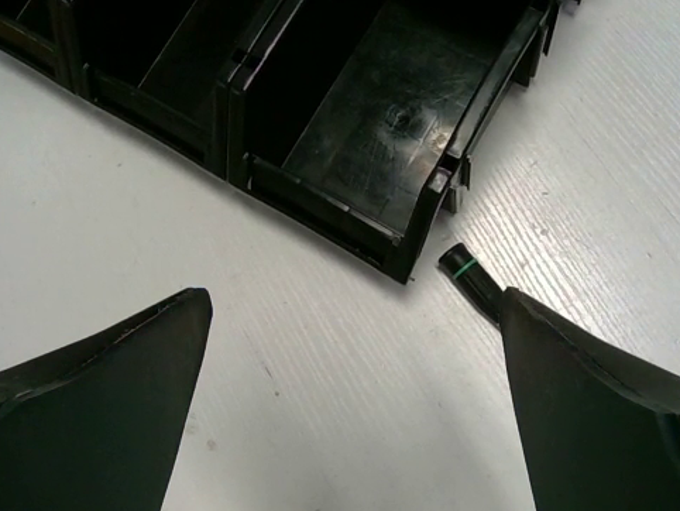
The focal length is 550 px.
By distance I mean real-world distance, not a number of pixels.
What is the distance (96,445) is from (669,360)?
28.5 cm

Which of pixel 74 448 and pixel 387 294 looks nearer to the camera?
pixel 74 448

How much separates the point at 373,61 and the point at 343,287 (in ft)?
0.47

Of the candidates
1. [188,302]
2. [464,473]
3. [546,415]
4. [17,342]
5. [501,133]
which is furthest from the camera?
[17,342]

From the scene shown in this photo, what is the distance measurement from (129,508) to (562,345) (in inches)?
3.46

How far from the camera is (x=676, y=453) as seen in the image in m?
0.06

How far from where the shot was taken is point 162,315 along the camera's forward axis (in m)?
0.12

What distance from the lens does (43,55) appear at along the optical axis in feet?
1.17

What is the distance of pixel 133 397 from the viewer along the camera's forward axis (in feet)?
0.36

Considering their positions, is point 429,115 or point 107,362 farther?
point 429,115

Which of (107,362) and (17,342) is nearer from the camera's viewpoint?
(107,362)

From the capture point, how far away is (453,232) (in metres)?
0.32

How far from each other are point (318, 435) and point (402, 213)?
0.444ft

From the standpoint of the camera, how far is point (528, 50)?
0.28 metres

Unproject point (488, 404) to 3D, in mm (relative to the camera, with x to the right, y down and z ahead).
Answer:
(81, 81, 297)

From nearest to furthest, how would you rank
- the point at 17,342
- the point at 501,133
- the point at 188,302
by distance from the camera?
the point at 188,302, the point at 501,133, the point at 17,342

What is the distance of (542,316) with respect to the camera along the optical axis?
0.12 meters

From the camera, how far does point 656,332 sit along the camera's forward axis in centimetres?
28.5

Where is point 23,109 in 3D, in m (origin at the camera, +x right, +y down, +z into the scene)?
(-0.223, -0.103, 0.401)

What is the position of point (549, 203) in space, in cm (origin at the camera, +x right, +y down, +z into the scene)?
(12.1, -3.0, 31.0)

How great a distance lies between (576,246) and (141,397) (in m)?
0.26

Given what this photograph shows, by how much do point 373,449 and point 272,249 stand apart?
130 mm

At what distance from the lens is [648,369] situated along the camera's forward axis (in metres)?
0.09
